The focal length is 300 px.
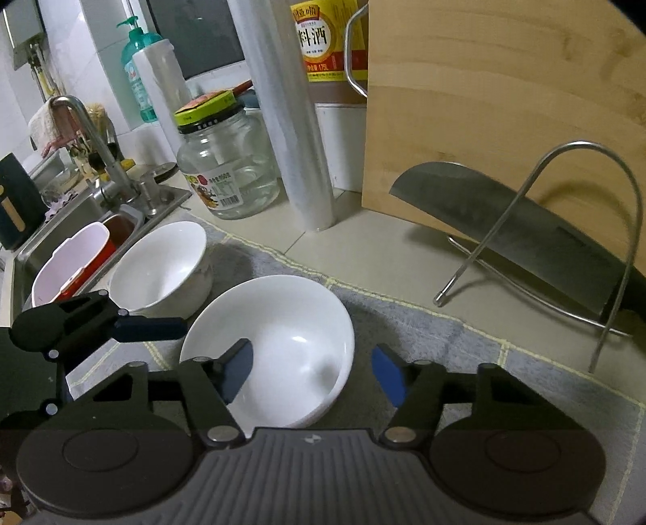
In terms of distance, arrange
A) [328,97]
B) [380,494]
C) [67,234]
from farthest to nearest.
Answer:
[67,234] → [328,97] → [380,494]

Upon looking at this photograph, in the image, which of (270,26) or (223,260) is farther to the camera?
(223,260)

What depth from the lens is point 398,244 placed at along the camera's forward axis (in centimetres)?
27.2

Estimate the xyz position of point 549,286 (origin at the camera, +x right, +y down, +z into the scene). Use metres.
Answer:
(0.203, 0.008, 0.198)

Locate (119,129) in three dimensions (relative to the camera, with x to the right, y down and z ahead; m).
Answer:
(-0.514, -0.394, 0.609)

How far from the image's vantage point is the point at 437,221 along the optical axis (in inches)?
7.60

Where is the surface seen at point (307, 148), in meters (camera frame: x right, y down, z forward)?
(-0.005, -0.112, 0.246)

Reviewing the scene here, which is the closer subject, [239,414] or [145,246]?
[239,414]

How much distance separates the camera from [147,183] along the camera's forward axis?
418mm

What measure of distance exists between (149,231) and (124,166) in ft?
1.515

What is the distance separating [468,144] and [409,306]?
12.6 centimetres

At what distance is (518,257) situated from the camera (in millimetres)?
161

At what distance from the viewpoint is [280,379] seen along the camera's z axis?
0.622ft

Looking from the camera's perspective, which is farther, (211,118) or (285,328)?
(211,118)

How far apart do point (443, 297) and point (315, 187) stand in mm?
153

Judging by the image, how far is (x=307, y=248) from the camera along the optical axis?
0.296 meters

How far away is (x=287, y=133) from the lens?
23.4 cm

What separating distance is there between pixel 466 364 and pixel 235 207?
290 mm

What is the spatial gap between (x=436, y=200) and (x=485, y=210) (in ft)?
0.112

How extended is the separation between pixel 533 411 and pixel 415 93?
0.609 feet

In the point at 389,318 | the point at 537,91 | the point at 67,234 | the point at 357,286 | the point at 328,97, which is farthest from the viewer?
the point at 67,234

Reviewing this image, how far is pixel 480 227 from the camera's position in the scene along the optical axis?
0.169m

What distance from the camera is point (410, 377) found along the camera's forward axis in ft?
0.313
